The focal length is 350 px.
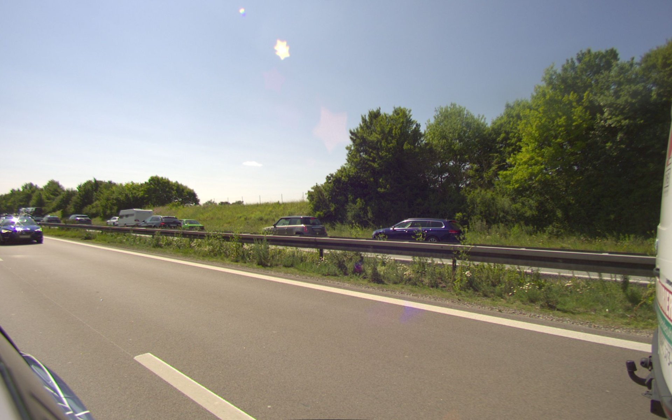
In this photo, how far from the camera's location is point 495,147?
3416cm

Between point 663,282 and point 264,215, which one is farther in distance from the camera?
point 264,215

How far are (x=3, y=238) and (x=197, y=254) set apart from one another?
15449 millimetres

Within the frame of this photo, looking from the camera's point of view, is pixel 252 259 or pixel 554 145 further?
pixel 554 145

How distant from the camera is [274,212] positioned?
4910cm

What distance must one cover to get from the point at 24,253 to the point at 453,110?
17636 millimetres

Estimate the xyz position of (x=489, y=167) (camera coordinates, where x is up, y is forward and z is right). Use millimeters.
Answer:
(3804, 33365, 15198)

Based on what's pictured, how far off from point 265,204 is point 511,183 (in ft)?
117

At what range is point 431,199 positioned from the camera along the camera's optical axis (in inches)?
1302

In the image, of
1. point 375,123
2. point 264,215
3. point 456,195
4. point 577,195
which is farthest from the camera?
point 264,215

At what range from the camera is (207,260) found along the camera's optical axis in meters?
11.4

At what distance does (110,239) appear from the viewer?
19774mm

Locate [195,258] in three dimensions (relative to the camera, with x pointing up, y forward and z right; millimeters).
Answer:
(-1659, 12032, -4676)

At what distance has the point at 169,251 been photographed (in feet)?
46.1

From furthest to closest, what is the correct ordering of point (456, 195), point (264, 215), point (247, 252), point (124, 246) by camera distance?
point (264, 215) → point (456, 195) → point (124, 246) → point (247, 252)

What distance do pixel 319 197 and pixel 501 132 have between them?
67.1 ft

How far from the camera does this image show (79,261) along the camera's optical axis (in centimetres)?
1133

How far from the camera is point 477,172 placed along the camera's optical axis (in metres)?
31.9

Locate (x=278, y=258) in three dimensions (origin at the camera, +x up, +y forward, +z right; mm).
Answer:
(-1478, 10613, -1577)

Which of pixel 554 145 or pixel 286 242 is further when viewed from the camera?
pixel 554 145

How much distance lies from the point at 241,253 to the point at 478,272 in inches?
286

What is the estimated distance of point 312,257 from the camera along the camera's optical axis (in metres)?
10.8

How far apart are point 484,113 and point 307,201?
151 feet
